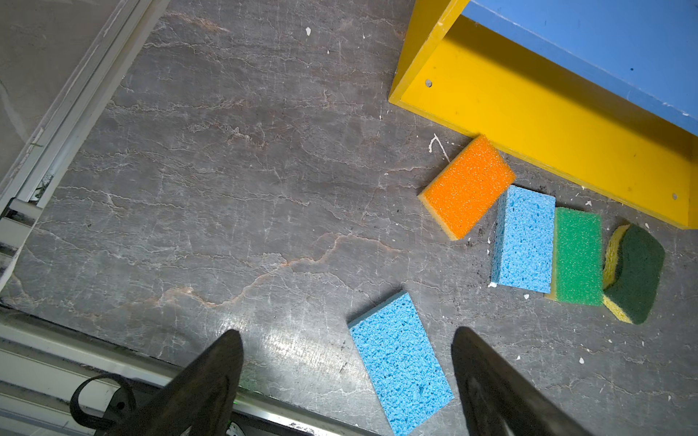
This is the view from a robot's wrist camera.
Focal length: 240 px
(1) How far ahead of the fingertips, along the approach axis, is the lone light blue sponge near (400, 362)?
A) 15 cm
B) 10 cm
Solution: B
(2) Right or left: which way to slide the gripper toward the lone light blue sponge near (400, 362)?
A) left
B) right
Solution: B
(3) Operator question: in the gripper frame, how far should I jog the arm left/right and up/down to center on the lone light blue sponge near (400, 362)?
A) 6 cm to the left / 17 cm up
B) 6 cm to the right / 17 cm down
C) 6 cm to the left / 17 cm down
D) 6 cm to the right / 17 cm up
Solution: B
